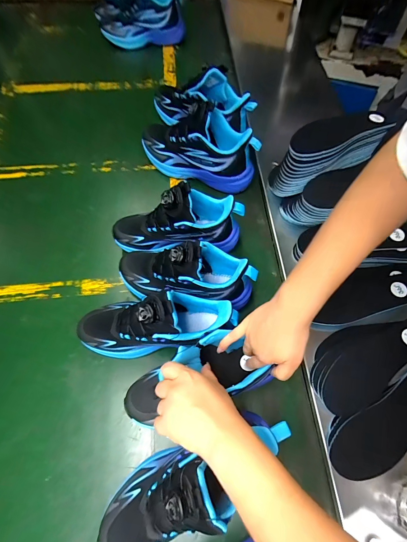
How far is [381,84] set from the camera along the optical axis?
3.563ft

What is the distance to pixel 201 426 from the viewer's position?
0.234 meters

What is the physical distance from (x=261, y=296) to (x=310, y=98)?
1168mm

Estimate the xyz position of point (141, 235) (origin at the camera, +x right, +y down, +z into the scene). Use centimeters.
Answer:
(-10.7, -5.6, 49.4)

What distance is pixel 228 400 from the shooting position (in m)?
0.256

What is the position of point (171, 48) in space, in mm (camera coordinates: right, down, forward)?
(-92, -670, 948)

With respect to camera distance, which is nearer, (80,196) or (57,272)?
(57,272)

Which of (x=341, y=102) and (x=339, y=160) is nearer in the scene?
(x=339, y=160)

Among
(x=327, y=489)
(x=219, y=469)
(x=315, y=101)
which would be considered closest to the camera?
(x=219, y=469)

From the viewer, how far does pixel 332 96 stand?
1180 mm

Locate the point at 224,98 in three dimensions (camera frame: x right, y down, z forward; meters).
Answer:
(0.049, -0.365, 0.643)

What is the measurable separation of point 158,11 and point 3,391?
1091 mm

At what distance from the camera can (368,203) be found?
258mm

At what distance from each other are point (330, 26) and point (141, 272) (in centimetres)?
134.5

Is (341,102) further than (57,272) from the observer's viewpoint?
Yes

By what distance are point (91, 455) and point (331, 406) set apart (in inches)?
13.82

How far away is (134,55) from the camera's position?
1.009 metres

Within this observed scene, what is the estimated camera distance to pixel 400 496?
294mm

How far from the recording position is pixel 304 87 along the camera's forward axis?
1.198 metres

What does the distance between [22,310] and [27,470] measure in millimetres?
255

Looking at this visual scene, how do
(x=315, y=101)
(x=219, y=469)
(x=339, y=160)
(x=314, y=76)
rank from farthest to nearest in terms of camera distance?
(x=315, y=101)
(x=314, y=76)
(x=339, y=160)
(x=219, y=469)

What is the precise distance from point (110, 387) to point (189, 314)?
0.170 m

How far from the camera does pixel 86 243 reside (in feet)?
1.858
